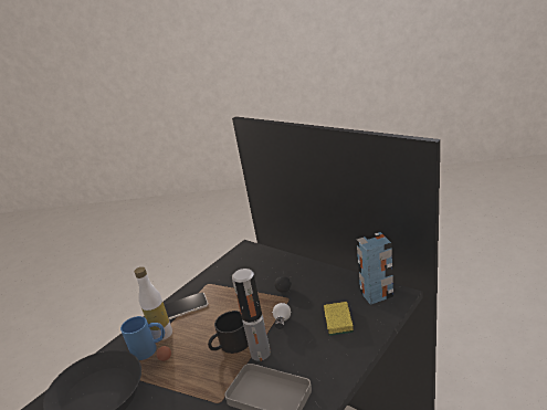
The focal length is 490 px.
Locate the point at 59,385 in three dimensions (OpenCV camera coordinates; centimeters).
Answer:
(-55.4, 47.0, 128.4)

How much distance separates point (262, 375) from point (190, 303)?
40.2 cm

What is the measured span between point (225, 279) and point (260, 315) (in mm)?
437

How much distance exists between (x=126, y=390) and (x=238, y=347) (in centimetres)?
30.1

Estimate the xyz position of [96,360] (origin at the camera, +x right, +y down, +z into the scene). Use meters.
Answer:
(-0.480, 0.427, 1.346)

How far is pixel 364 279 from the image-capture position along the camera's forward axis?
140.4 centimetres

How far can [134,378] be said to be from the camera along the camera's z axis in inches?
51.08

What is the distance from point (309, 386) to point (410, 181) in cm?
62.4

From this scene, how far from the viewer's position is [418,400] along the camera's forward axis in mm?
1771

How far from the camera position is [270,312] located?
145.3 centimetres

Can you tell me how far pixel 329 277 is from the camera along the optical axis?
5.109 feet

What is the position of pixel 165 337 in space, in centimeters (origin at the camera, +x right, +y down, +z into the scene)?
(-31.1, 38.6, 141.9)

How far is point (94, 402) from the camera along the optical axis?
4.085ft

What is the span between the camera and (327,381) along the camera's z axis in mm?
1185

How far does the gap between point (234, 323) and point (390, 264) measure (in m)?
0.474

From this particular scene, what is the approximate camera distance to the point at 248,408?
3.737 ft

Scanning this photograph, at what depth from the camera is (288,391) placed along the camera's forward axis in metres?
1.174
